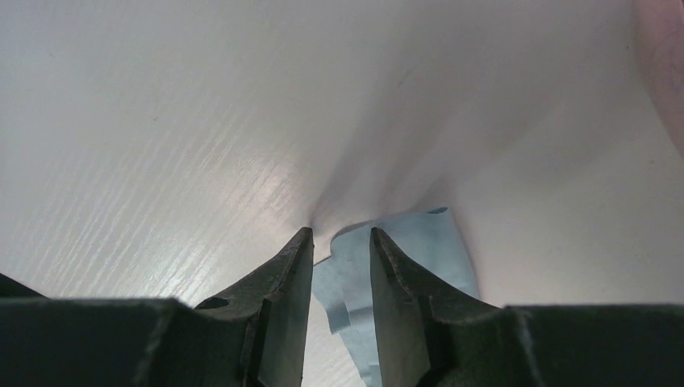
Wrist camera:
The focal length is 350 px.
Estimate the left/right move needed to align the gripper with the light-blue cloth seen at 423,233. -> right 36 millimetres
